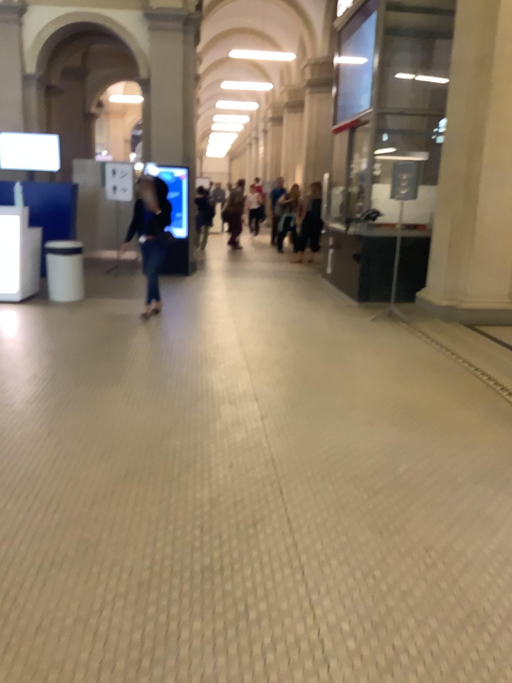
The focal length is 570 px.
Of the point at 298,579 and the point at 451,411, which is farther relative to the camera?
the point at 451,411

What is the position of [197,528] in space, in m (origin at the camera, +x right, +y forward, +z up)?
(-0.25, 2.52, -0.85)

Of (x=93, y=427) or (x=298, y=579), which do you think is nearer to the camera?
(x=298, y=579)

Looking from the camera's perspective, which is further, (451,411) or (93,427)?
(451,411)

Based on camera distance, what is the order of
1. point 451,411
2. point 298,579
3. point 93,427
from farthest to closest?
1. point 451,411
2. point 93,427
3. point 298,579

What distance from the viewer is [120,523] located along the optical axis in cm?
253

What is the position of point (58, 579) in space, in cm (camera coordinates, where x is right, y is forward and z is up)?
(-74, 216, -92)

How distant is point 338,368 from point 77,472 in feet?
8.11

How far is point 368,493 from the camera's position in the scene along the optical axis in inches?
113

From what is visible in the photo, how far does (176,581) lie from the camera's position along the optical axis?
7.11 feet

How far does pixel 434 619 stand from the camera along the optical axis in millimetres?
2029

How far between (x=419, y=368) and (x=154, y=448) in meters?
2.57

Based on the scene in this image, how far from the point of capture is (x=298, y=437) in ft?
11.4

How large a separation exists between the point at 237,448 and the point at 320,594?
127cm

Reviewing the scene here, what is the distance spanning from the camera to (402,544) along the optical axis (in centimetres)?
245

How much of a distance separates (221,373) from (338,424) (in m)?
1.18

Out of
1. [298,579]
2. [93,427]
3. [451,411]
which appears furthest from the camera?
[451,411]

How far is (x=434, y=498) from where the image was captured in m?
2.83

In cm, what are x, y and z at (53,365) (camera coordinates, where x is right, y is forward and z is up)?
(-160, 456, -25)

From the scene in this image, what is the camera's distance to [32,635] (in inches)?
74.3

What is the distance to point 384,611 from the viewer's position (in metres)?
2.06

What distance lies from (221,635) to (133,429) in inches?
69.4

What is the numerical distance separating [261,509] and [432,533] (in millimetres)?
772
